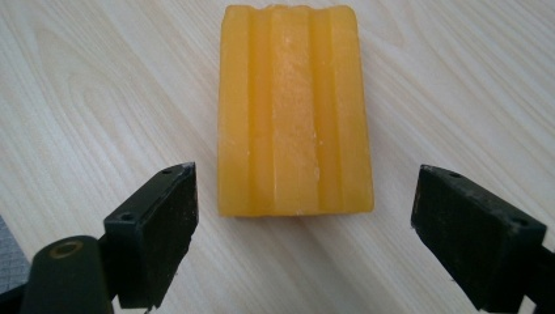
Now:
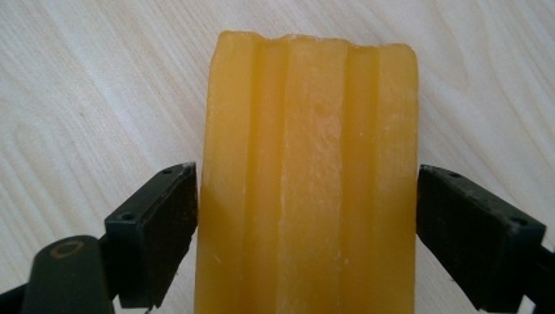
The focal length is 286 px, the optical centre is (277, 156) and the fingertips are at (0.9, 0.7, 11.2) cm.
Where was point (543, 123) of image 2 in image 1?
[462, 65]
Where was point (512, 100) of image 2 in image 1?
[436, 50]
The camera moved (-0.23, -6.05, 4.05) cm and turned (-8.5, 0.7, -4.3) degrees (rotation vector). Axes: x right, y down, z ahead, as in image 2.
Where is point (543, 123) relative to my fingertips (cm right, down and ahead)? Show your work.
Match in image 1: (462, 65)
Lens distortion: small
With the camera's turn undone = (462, 65) rotated by (8.5, -0.7, 4.3) degrees = (476, 32)
Disparity in y = 32 - 123 = -91 px
Pixels from centre = 32 - 156 = -124 px
Depth = (focal length * move down - pixels from centre * move ahead) / disparity = (286 * (-6.05) - (-124) * 4.05) / (-91) = (-1730.3 - (-502.2)) / (-91) = -1228.1 / (-91) = 13.5 cm
Right of the camera ~ 12.7 cm
Down from the camera ~ -1.6 cm
From the fingertips = (right, down, depth) - fingertips = (12.7, -1.6, 13.5) - (0.9, 0.7, 11.2) = (11.8, -2.3, 2.3) cm
Between the fingers? no
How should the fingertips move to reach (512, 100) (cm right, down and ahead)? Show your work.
Match in image 1: (436, 50)
Lens distortion: small
With the camera's turn undone = (436, 50) rotated by (8.5, -0.7, 4.3) degrees = (451, 13)
Disparity in y = 13 - 100 = -87 px
Pixels from centre = 13 - 156 = -143 px
Depth = (focal length * move down - pixels from centre * move ahead) / disparity = (286 * (-6.05) - (-143) * 4.05) / (-87) = (-1730.3 - (-579.15)) / (-87) = -1151.15 / (-87) = 13.2 cm
Right of the camera ~ 11.0 cm
Down from the camera ~ -2.7 cm
From the fingertips = (right, down, depth) - fingertips = (11.0, -2.7, 13.2) - (0.9, 0.7, 11.2) = (10.1, -3.4, 2.0) cm
Between the fingers? no
